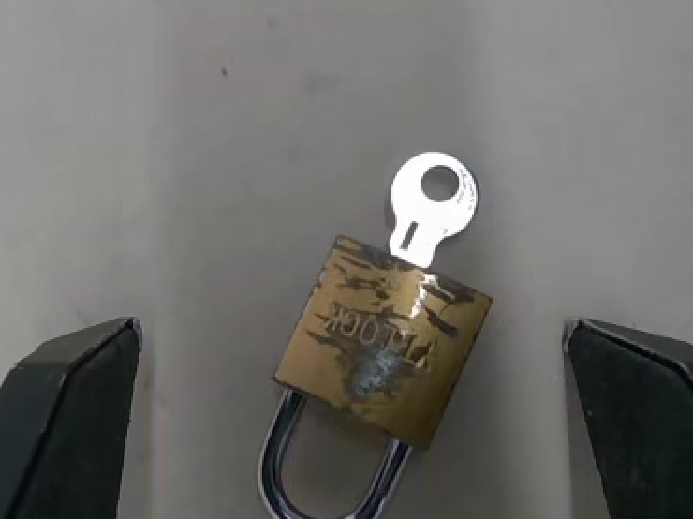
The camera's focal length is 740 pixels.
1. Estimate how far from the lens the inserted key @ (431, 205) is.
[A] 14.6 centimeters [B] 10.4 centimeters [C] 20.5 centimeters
[B] 10.4 centimeters
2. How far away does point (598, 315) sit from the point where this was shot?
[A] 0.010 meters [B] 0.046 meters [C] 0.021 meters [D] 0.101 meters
[D] 0.101 meters
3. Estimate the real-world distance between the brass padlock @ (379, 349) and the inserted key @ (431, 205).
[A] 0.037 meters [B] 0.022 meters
[B] 0.022 meters
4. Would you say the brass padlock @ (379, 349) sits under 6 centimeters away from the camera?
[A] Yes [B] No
[B] No
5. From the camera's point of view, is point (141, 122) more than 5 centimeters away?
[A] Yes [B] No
[A] Yes
